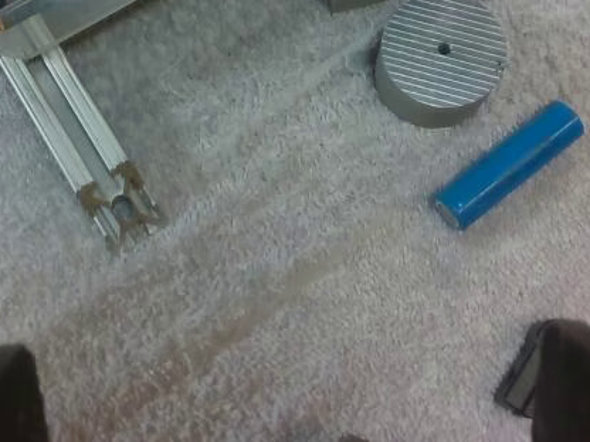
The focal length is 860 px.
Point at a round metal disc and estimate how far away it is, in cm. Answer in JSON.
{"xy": [443, 55], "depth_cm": 34.2}
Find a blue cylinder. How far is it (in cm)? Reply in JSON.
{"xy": [481, 187], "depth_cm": 34.0}
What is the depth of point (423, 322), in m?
0.34
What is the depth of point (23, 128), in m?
0.37
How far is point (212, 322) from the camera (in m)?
0.34
